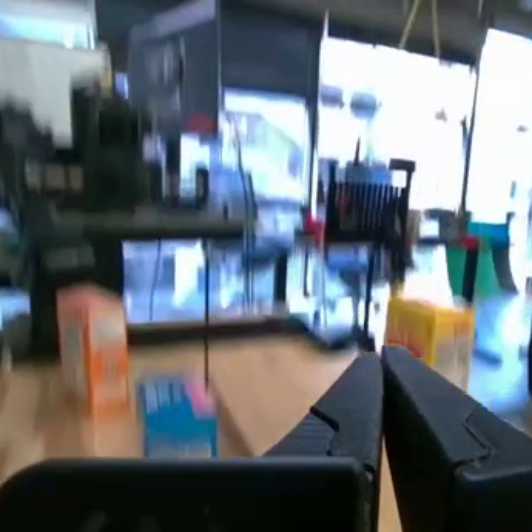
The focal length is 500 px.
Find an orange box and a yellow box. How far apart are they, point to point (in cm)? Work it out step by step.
Orange box: pixel (88, 307), depth: about 50.8 cm
Yellow box: pixel (427, 324), depth: about 41.6 cm
Gap across the image: about 32.9 cm
Depth gap = 50.8 - 41.6 = 9.2 cm
Distance = sqrt(gap across the image^2 + depth gap^2) = sqrt(32.9^2 + 9.2^2) = 34.2 cm
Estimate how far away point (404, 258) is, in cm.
309.2
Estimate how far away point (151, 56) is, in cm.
142.8
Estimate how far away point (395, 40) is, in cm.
371.9
